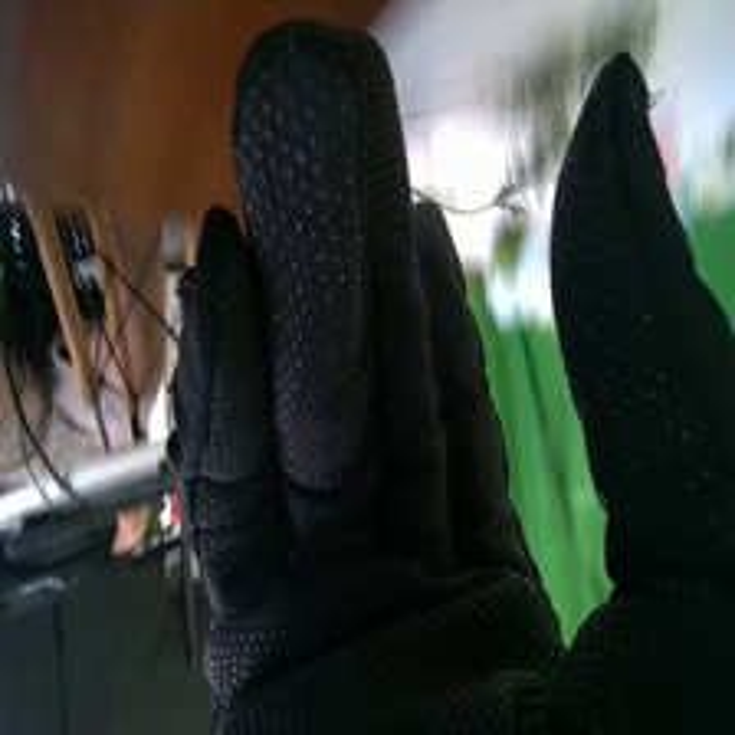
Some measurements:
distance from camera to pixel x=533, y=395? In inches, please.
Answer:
about 53.6 in
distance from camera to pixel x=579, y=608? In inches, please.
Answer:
about 50.4 in
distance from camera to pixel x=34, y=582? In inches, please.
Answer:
about 23.6 in
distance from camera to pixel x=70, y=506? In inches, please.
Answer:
about 23.5 in
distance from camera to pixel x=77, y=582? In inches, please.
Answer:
about 24.8 in
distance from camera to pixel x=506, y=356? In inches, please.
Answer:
about 55.7 in
